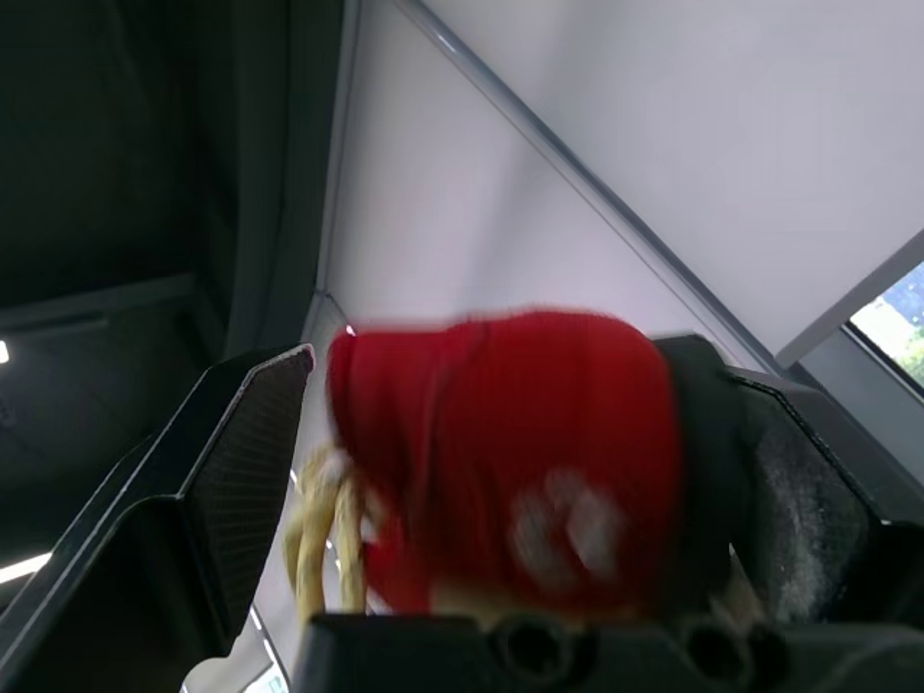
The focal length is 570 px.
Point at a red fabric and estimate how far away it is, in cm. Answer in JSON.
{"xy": [464, 419], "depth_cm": 8.3}
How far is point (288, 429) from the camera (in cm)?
9.4
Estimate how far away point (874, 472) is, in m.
0.066
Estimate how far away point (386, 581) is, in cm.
9.2
